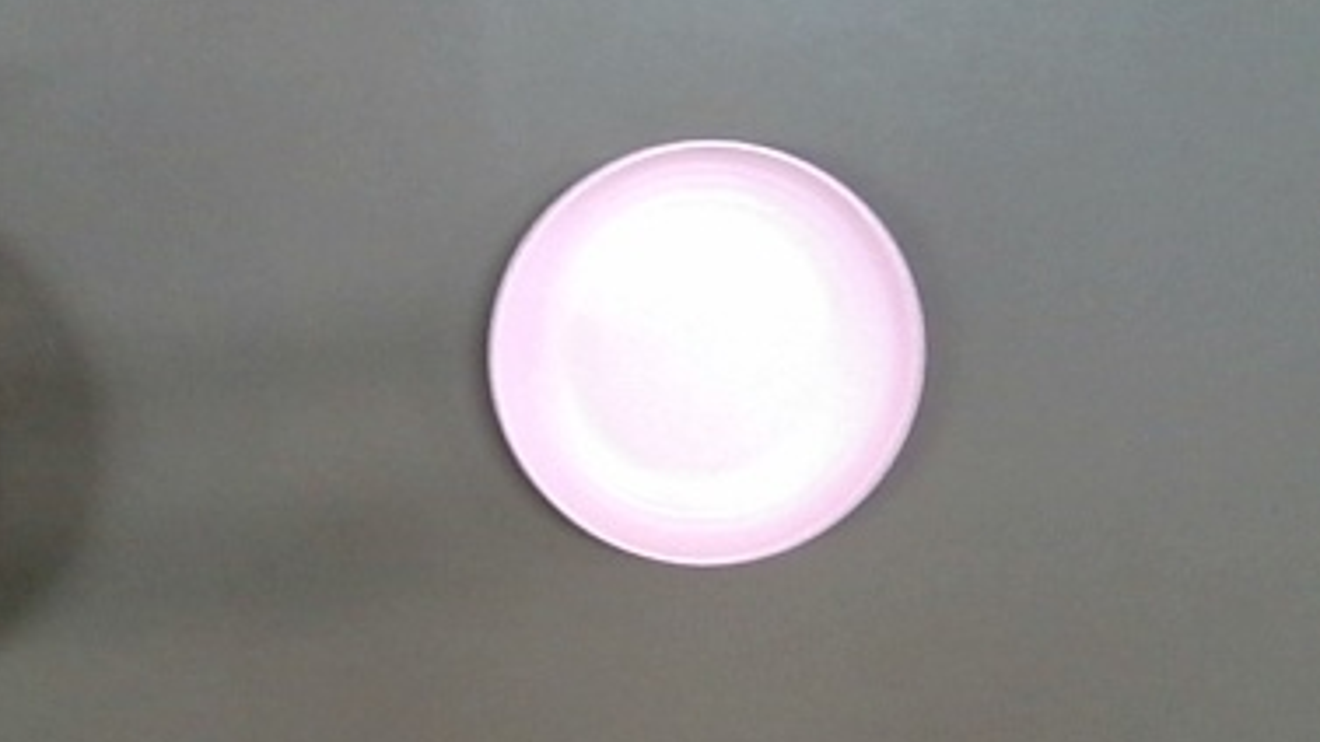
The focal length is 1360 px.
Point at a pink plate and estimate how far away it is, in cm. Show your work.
Location: (709, 313)
Endpoints: (491, 353), (922, 353)
Apparent size = 922 - 491 = 431 px
Actual size ≈ 19.8 cm
Distance from the camera = focal length * actual size / apparent size = 1360 * 19.8 / 431 = 62.5 cm
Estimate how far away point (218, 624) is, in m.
0.655
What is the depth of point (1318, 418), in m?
0.652
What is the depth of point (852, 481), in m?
0.633
